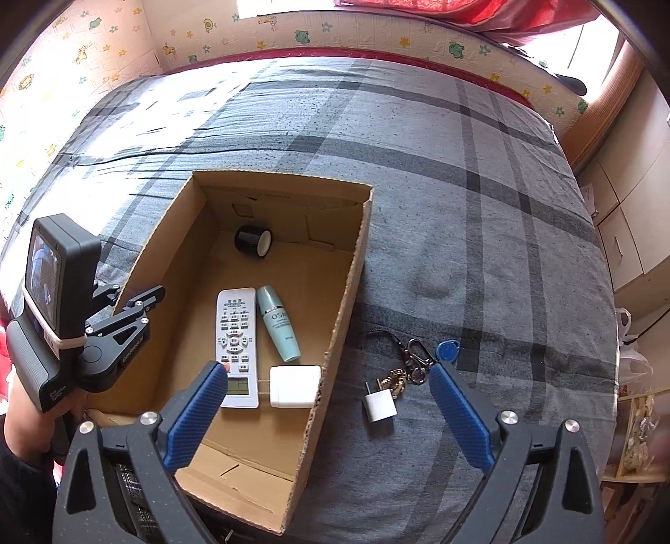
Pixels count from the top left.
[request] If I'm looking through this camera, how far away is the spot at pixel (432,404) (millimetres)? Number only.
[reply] 248
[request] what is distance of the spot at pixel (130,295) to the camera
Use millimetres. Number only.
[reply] 202
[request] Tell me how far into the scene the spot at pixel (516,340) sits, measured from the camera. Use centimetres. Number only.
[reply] 26.5
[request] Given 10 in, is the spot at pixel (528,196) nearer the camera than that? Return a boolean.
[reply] false
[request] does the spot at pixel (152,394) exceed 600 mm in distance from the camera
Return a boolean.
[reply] false
